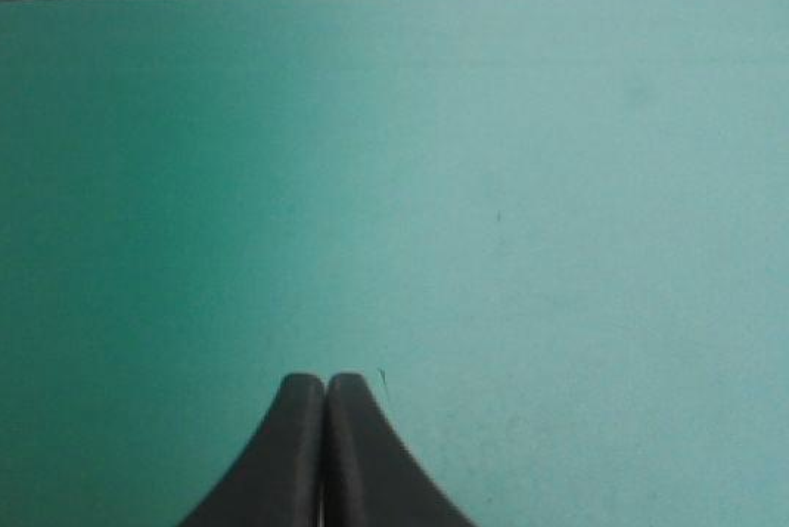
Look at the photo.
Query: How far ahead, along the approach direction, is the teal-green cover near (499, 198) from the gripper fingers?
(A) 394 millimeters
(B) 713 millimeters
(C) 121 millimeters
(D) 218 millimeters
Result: (D)
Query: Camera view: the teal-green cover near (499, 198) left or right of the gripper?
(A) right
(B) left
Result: (A)
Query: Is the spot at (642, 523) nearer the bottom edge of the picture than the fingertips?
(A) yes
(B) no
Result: (A)
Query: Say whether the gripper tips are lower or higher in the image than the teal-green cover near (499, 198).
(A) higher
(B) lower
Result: (B)
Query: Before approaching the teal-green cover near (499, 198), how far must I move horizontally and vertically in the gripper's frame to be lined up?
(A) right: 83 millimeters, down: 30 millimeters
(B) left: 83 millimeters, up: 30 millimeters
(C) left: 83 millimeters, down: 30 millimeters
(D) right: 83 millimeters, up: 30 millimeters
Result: (A)
